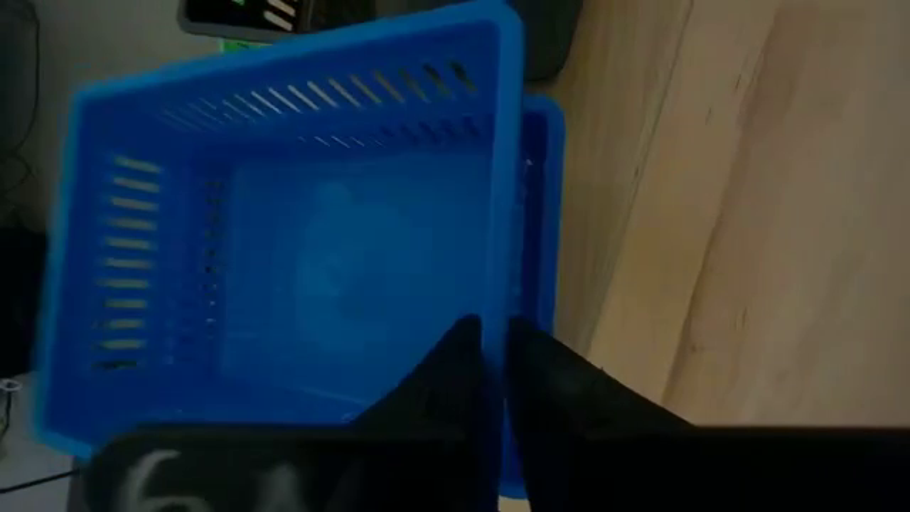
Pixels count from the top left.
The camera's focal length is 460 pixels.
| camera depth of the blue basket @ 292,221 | 19.8 cm |
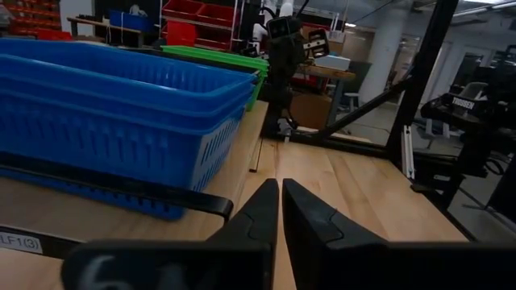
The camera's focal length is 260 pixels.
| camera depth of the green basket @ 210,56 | 37.3 cm |
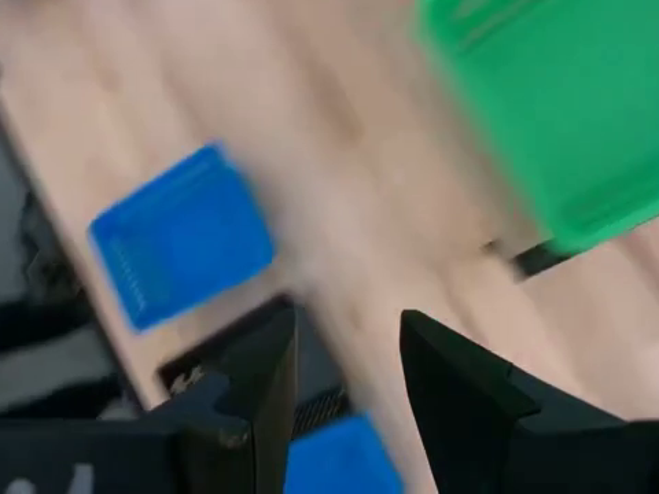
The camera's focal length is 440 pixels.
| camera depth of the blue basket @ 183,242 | 45.2 cm |
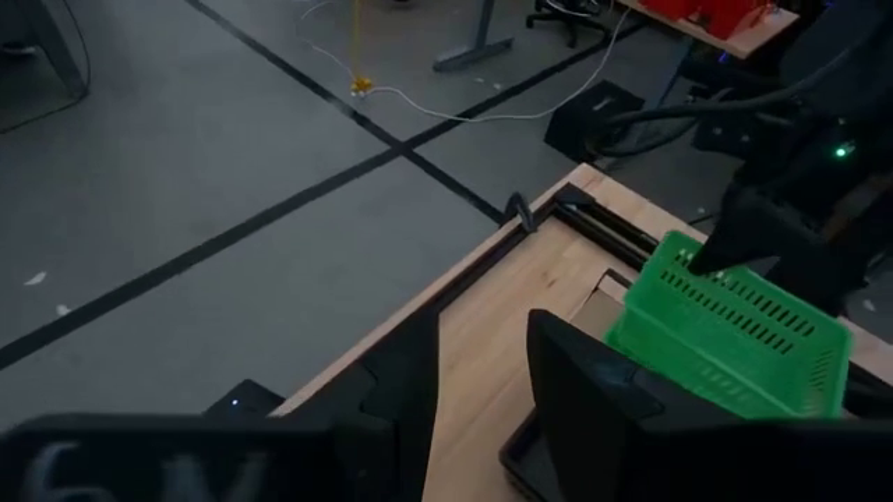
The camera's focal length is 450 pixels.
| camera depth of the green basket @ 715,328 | 42.1 cm |
